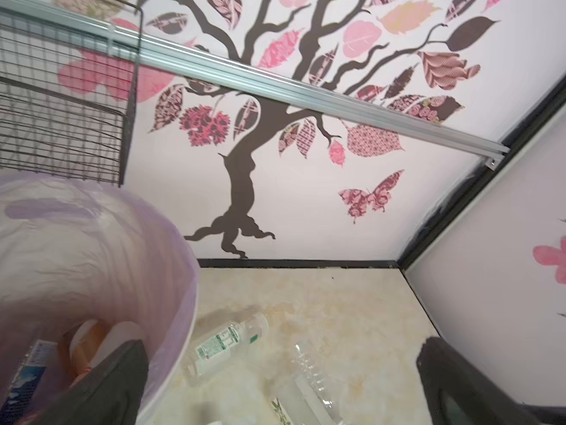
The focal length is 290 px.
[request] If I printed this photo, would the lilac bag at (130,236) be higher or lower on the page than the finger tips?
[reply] Higher.
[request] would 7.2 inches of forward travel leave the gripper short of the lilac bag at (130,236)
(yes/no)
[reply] Yes.
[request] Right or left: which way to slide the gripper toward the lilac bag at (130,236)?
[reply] left
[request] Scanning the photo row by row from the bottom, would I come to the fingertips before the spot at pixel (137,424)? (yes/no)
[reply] No.
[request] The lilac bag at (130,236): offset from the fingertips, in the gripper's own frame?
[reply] 7.3 inches to the left / 4.9 inches down / 9.6 inches forward.
